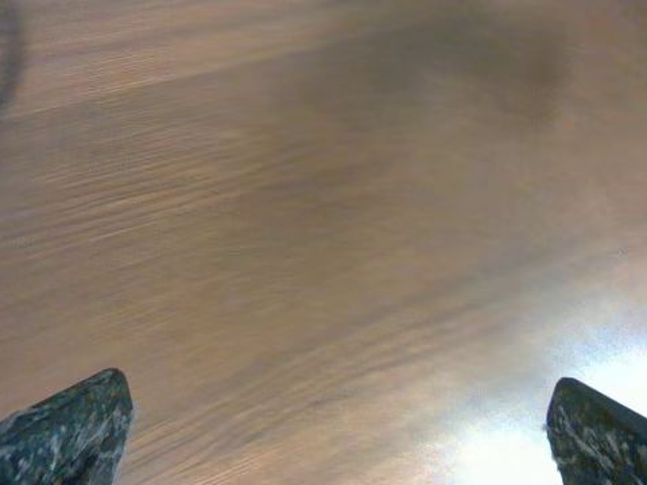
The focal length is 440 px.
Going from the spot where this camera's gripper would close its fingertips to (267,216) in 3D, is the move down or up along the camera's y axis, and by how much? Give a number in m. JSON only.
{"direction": "up", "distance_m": 0.054}

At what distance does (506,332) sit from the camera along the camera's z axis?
0.348 metres

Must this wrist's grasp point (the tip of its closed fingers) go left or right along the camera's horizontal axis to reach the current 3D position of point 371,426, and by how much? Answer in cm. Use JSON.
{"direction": "right", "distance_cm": 3.1}

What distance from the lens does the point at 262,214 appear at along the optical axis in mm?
338

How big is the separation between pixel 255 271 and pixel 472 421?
20.2cm

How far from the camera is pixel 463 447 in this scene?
1.067 feet

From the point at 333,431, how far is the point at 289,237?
0.479 ft

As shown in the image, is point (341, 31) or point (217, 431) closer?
point (217, 431)

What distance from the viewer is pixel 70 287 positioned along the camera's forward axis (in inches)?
12.15

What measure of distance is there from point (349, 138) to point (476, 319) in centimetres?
18.1

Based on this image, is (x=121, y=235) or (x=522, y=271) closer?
(x=121, y=235)

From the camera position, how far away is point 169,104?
1.130 ft

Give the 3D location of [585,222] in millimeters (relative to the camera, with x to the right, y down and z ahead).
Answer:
(236, -18, 379)

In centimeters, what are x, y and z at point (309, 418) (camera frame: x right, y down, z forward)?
(-1.0, 12.6, 31.4)

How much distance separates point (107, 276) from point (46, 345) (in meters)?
0.057

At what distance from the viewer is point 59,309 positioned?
1.000ft

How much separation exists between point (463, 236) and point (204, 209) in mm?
208

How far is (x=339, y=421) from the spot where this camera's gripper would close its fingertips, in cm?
24.1

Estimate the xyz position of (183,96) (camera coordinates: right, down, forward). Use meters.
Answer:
(-0.109, -0.114, 0.348)

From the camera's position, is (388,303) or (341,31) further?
(341,31)

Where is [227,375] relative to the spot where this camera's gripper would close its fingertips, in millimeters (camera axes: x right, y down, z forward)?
(-72, 60, 217)

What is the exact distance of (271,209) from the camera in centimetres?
34.0

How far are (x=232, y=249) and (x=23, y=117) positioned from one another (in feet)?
0.582

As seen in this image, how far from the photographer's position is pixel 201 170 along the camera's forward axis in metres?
0.338

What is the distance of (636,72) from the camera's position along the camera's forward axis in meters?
0.423
